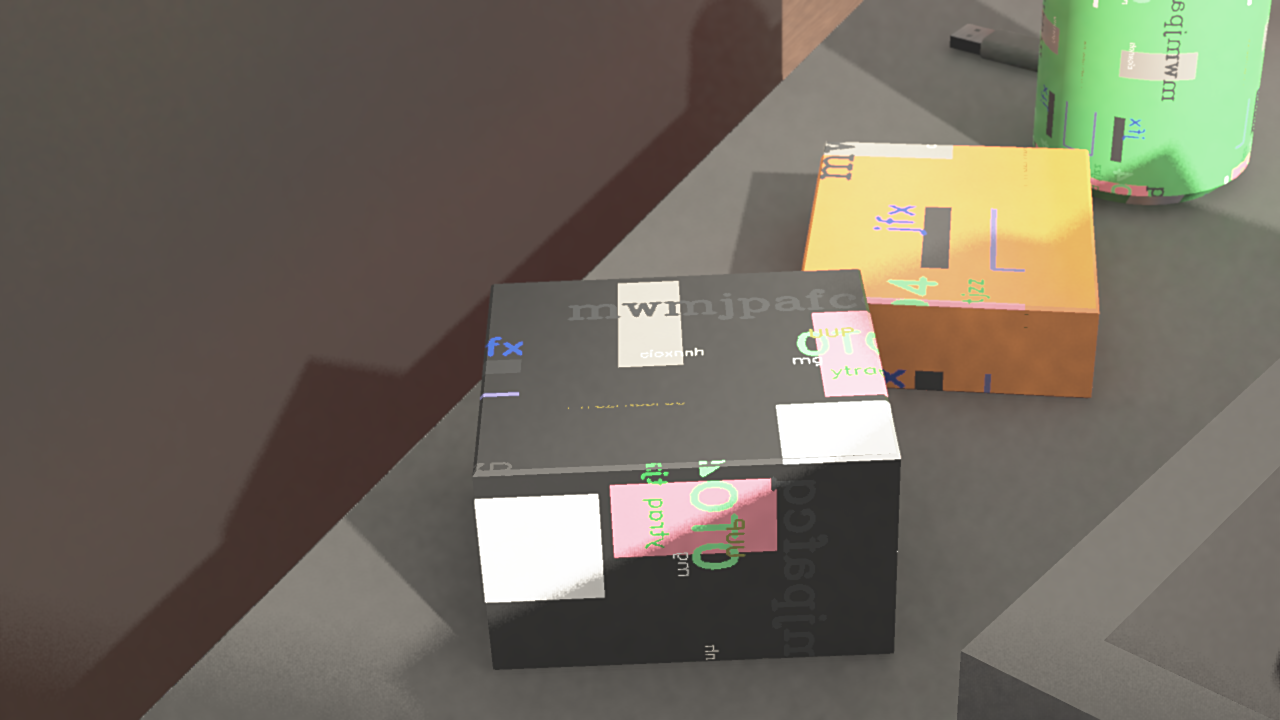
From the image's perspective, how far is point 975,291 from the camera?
48.8cm

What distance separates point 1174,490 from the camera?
0.262 meters

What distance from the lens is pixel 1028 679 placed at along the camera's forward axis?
0.762ft

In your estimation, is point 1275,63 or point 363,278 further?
point 1275,63

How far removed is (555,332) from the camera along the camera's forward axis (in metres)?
0.432

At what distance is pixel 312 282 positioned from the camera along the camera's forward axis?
57.5 centimetres

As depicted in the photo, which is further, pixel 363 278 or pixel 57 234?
pixel 363 278

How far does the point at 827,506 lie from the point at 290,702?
0.388 feet

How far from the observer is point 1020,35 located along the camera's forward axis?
661 mm

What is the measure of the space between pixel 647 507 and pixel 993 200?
6.95 inches

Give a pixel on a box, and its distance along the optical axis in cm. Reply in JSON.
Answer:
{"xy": [685, 471], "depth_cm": 39.0}

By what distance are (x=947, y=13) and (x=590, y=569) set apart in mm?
357

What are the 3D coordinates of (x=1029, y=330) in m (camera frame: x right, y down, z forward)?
(0.095, -0.007, 0.484)

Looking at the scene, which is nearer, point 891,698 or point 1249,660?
point 1249,660

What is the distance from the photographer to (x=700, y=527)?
39.7 cm

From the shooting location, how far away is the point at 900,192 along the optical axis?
1.748 feet

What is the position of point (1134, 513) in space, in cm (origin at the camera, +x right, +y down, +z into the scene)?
(6.4, 2.0, 25.8)

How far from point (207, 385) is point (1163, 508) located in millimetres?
337
